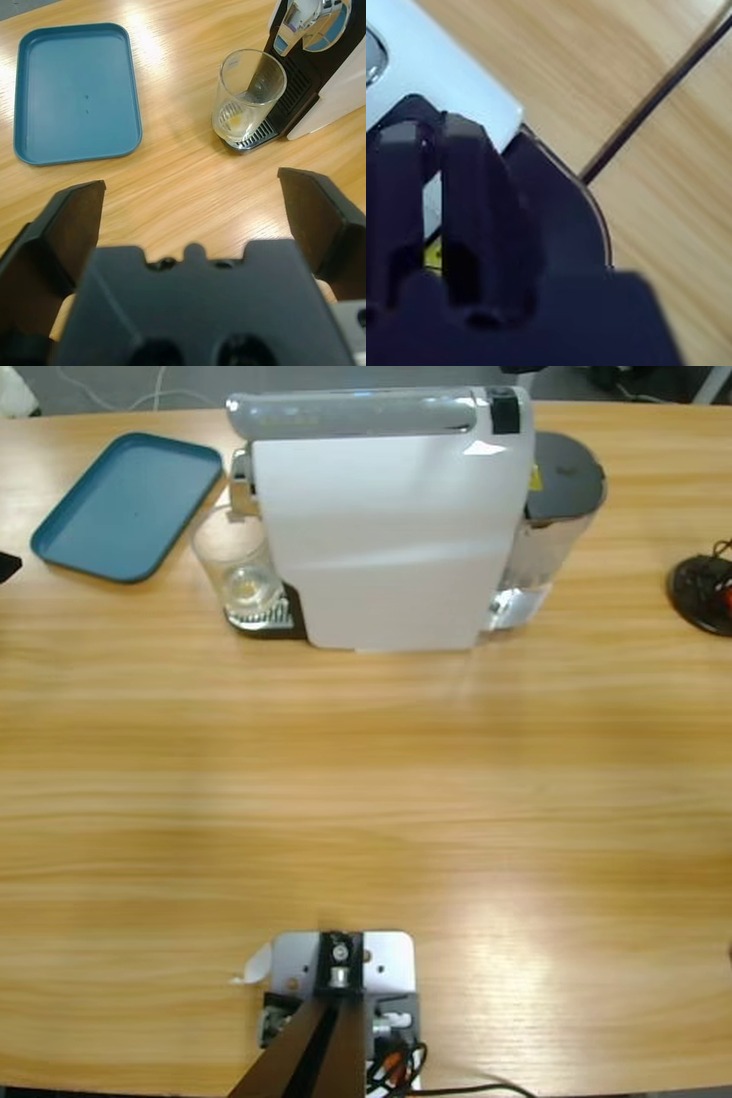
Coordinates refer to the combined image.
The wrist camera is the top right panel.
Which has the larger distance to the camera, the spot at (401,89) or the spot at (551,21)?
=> the spot at (551,21)
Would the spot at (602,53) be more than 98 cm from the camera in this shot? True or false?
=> false
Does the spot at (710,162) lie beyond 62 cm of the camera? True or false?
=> false
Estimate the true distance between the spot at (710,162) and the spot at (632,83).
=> 8.1 cm
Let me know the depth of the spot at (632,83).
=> 40.3 cm
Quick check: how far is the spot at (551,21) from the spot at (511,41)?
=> 3.4 cm
